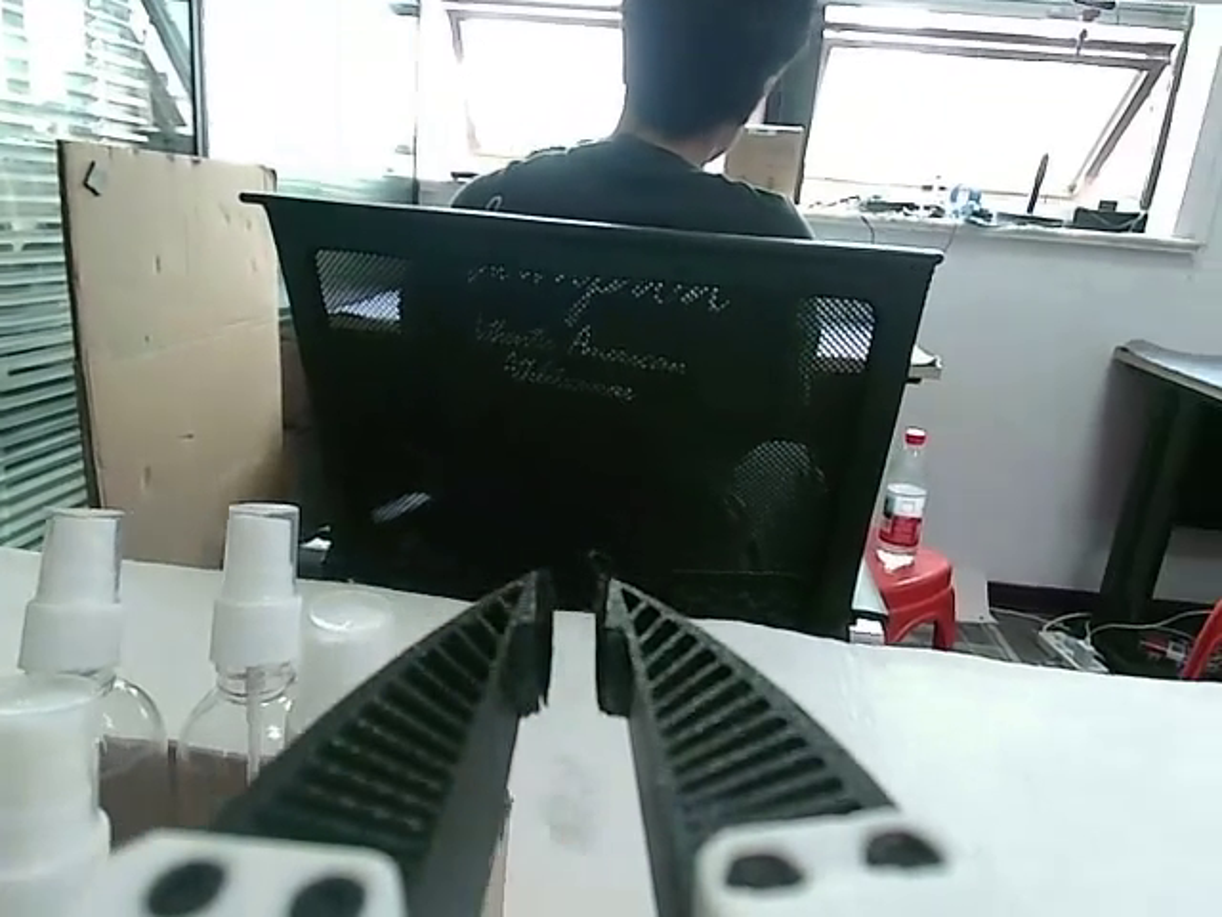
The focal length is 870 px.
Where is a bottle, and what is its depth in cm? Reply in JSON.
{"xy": [235, 726], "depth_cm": 23.1}
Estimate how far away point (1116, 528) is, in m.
2.092
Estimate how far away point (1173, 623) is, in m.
2.038
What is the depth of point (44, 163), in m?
1.045
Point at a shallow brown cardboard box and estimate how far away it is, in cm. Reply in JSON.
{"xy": [172, 258], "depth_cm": 111.8}
